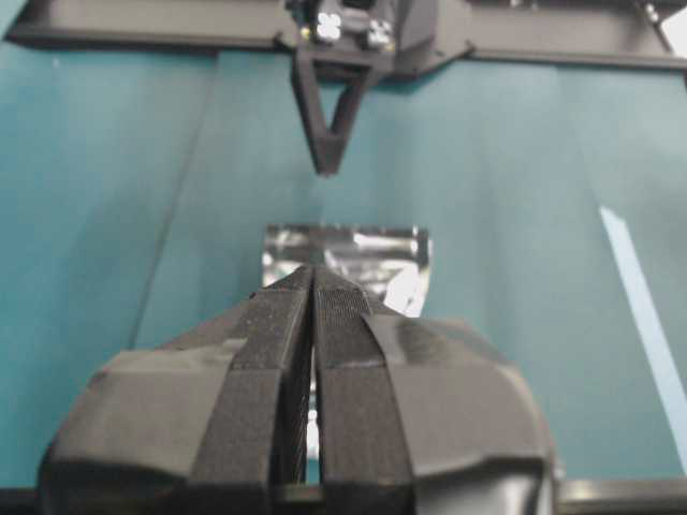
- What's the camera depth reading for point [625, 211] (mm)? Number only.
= 487
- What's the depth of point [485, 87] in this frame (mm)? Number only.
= 613
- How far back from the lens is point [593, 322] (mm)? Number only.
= 409
